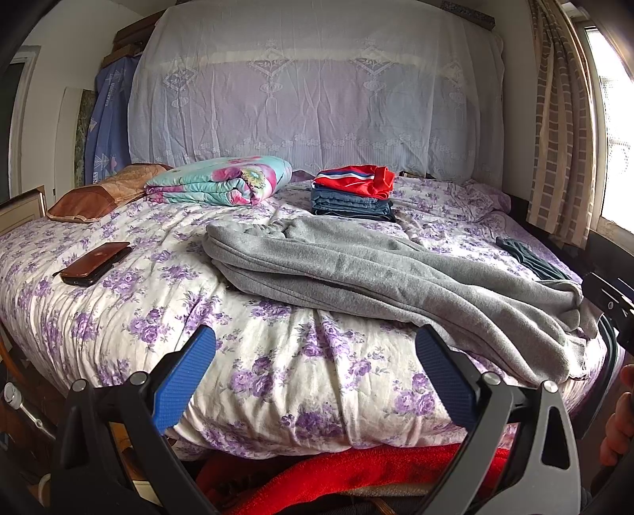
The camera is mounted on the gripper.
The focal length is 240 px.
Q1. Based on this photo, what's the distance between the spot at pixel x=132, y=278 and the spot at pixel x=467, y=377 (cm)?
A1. 38.0 cm.

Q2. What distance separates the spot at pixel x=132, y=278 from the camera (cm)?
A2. 27.7 cm.

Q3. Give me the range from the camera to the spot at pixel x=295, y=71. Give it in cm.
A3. 83.5 cm.

